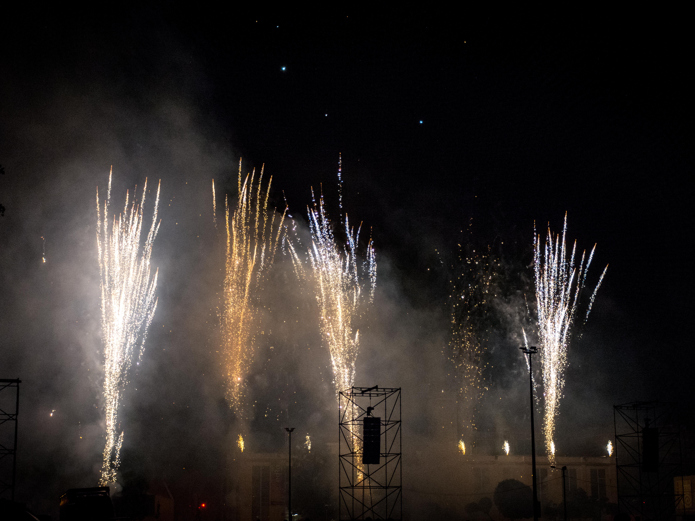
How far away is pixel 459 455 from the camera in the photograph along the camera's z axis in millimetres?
46892

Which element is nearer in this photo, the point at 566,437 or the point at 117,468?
the point at 117,468

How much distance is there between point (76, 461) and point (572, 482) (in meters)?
34.7

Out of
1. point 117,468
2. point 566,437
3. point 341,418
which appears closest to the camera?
point 341,418

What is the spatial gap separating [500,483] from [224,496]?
20.4 m

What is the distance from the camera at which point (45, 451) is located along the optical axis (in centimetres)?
3742

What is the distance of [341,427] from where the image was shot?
3755 centimetres

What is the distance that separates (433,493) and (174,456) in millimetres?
19005

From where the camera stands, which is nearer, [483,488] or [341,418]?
[341,418]

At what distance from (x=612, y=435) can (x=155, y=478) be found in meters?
35.0

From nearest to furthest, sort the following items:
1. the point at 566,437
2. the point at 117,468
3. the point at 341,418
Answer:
1. the point at 341,418
2. the point at 117,468
3. the point at 566,437

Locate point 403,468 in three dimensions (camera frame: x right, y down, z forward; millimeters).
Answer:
(4072, 15260, 44687)

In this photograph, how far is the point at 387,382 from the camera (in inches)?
1824

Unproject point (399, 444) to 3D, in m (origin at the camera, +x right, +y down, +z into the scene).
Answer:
(3.79, 13.59, 44.97)

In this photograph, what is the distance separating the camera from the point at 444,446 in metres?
47.1

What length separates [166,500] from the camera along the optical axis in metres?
43.0

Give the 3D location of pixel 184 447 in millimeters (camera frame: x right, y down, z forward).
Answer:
(-12026, 13815, 44987)

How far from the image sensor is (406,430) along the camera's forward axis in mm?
46944

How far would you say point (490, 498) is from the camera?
147ft

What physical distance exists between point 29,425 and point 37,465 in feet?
8.31

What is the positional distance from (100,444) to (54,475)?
3.21 metres

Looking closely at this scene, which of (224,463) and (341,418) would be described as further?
(224,463)

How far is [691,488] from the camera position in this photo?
41.4 m
